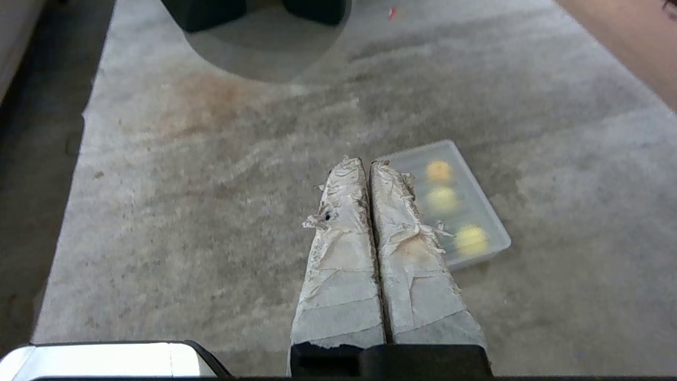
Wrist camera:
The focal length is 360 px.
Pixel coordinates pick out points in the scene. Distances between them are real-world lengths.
Prompt: Now find how far the spot at pixel [383, 106] is from the spot at pixel [302, 156].
Response: 26.5 cm

Prompt: Report the depth value at the spot at pixel [383, 106].
Response: 99.3 cm

Prompt: What depth would a depth sensor at the camera report for the spot at pixel [302, 156]?
Response: 92.0 cm

Prompt: Range to the spot at pixel [230, 292]?
Response: 73.9 cm

Prompt: Camera distance of the spot at pixel [574, 65]?
Response: 103.2 cm

Prompt: Which object lies further away from the lens, the spot at pixel [529, 72] or the spot at pixel [66, 257]?
Response: the spot at pixel [529, 72]

Prompt: how about the spot at pixel [204, 236], is it farther than 200 cm from the camera
(Y/N)
Response: N

